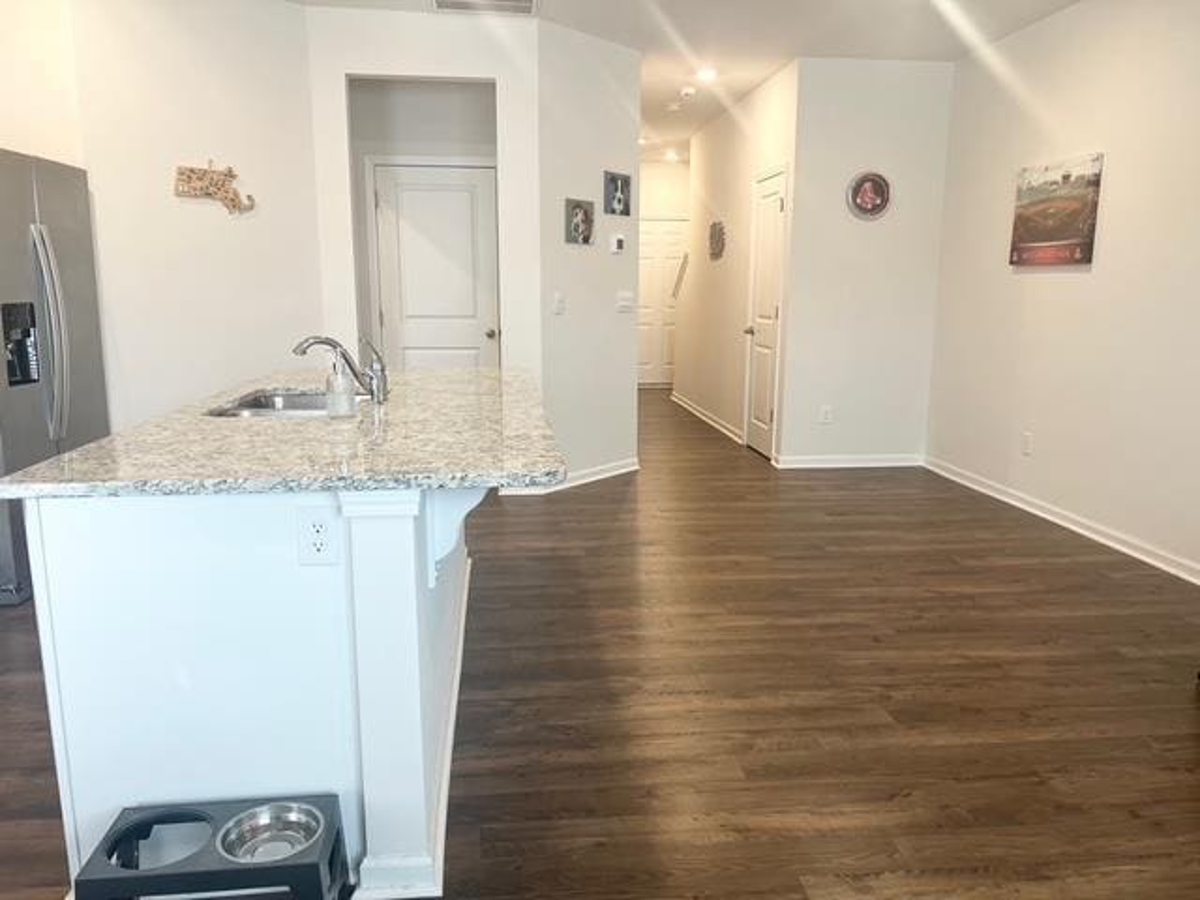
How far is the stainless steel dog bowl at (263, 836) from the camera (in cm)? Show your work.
Edge pixels: (216, 841), (323, 823)
True size ~ 20.5 cm
Size in pixels = sqrt((323 - 216)**2 + (841 - 823)**2) = 109 px
Focal length ~ 810 px
Depth = focal length * true size / size in pixels = 810 * 20.5 / 109 = 152.3 cm
